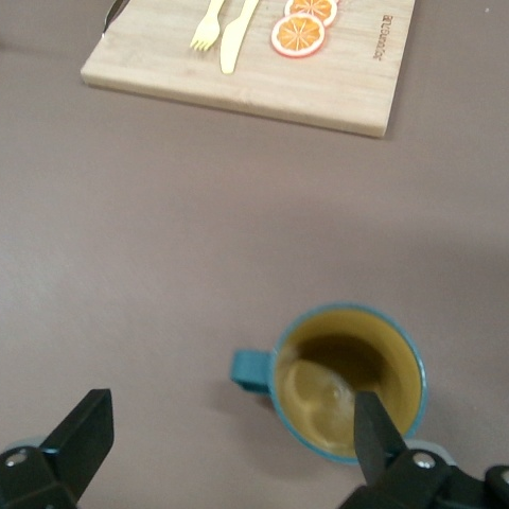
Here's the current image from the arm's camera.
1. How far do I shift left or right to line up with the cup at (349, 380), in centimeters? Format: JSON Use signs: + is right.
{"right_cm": 6.9}
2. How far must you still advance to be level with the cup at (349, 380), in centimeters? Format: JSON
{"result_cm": 10.0}
